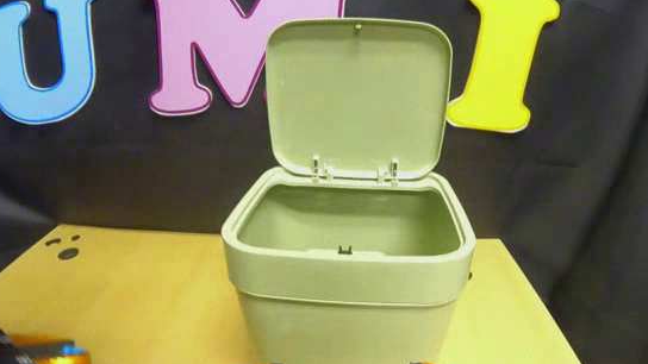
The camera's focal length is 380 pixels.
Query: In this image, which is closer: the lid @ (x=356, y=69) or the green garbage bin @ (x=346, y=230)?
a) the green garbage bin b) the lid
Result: b) the lid
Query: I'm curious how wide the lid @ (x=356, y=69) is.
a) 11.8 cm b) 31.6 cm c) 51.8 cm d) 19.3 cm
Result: d) 19.3 cm
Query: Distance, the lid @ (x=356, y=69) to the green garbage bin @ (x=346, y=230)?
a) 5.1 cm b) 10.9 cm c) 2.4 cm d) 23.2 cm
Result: d) 23.2 cm
